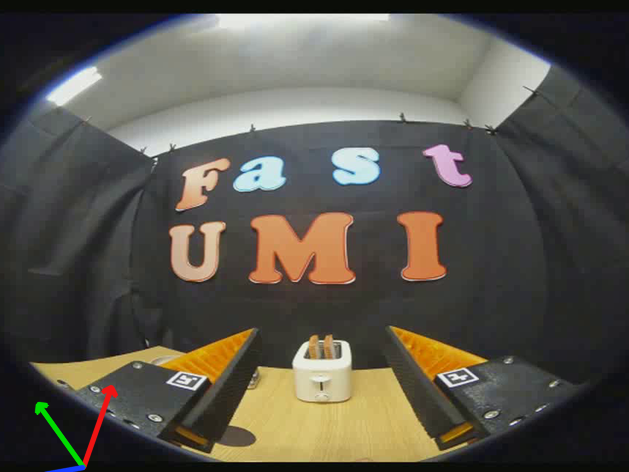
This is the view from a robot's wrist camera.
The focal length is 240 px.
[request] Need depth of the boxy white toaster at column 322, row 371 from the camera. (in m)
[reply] 0.428 m
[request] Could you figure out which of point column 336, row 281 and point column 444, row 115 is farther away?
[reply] Point column 444, row 115
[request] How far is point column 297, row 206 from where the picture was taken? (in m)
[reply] 0.926 m
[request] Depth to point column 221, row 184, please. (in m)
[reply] 1.069 m
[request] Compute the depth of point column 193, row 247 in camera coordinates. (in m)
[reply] 1.023 m
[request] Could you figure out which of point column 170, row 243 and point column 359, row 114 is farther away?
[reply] Point column 359, row 114
